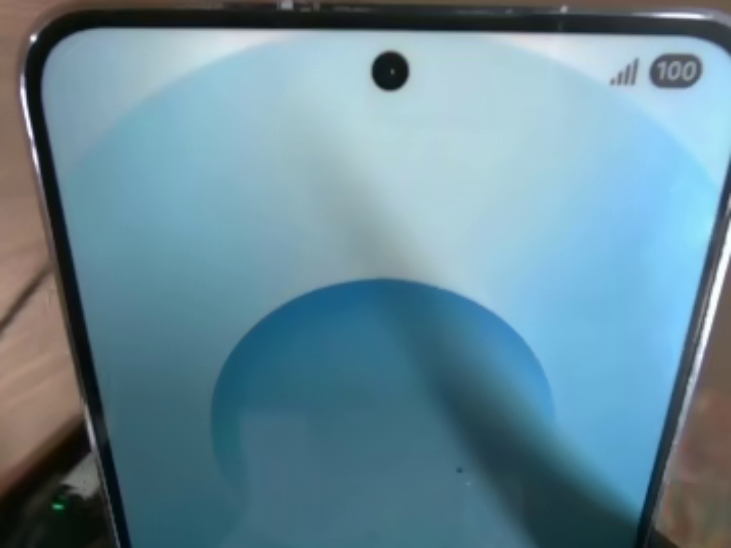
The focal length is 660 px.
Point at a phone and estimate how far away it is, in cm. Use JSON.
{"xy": [391, 200], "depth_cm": 7.0}
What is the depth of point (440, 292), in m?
0.07
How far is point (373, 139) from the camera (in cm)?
6.7
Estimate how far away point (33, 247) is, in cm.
39.0
